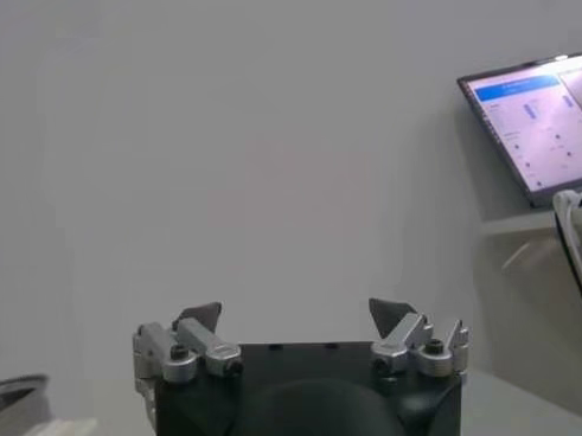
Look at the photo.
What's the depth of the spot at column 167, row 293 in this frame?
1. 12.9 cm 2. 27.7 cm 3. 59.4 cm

3

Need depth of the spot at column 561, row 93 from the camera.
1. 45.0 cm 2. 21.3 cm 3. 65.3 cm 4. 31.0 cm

3

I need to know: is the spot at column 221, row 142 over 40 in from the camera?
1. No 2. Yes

1

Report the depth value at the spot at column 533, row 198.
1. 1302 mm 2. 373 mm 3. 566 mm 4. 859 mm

3

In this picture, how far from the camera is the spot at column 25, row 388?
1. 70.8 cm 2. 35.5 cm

2

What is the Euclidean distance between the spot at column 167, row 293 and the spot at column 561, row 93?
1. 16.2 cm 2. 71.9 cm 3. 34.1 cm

2

